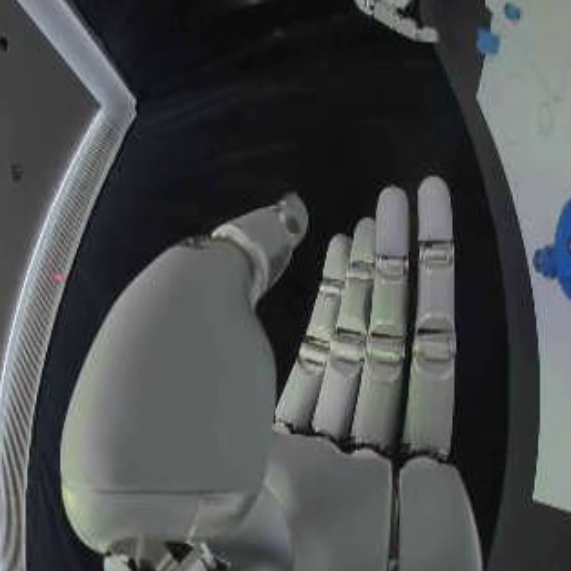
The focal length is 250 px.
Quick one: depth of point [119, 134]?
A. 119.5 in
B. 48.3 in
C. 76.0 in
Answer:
B
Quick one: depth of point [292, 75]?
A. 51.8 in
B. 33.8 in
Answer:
B
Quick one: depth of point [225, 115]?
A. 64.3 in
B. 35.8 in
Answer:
B
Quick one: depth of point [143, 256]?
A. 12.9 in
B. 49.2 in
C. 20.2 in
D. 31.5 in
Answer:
D
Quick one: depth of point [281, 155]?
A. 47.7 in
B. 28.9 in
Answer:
B
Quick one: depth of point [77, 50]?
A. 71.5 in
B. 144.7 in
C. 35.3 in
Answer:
C
